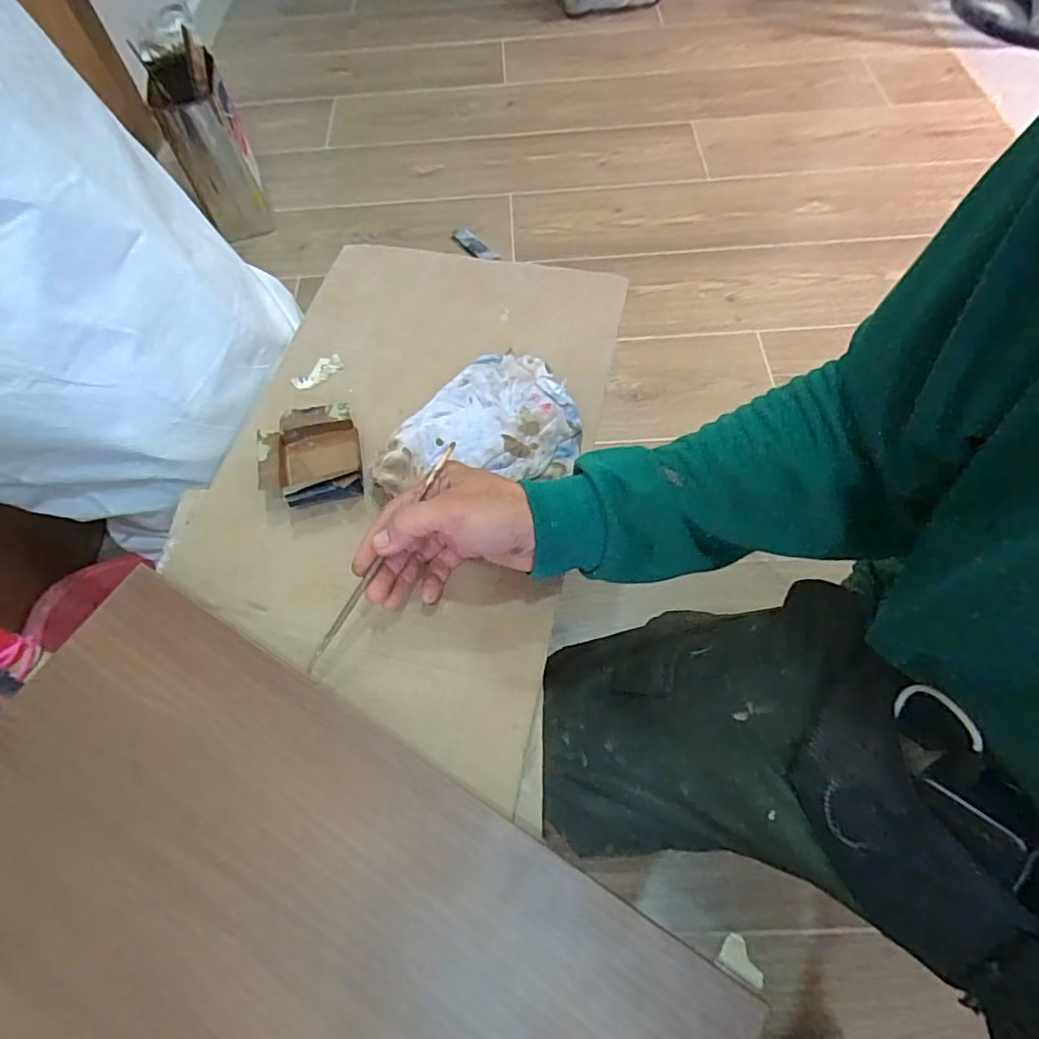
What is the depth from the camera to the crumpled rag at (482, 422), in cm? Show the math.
Edges: (373, 463), (583, 437)
Physical size across the view ≈ 17.2 cm
Apparent size = √((583 − 373)² + (463 − 437)²) = 212 px
Focal length ≈ 590 px
Depth = focal length × physical size / apparent size = 590 × 17.2 / 212 = 47.9 cm
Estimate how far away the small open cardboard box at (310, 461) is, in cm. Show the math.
Edges: (258, 456), (361, 456)
Physical size across the view ≈ 8.2 cm
Apparent size = 361 − 258 = 103 px
Depth = focal length × physical size / apparent size = 590 × 8.2 / 103 = 47.0 cm
